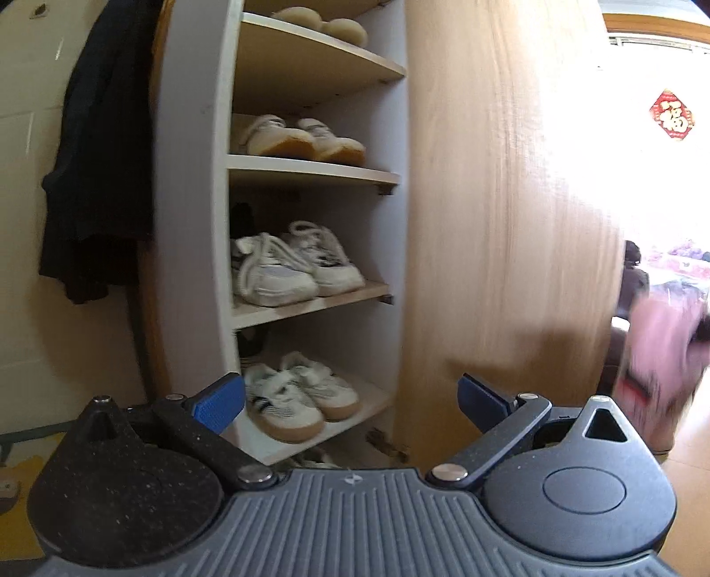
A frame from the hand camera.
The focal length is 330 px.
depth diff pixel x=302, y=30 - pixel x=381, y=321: -250 mm
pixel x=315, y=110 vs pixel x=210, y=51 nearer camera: pixel x=210, y=51
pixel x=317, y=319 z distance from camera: 677 mm
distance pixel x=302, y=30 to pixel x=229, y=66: 112 mm
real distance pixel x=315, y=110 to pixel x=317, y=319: 426 mm
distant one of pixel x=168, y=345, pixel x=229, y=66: pixel x=168, y=345
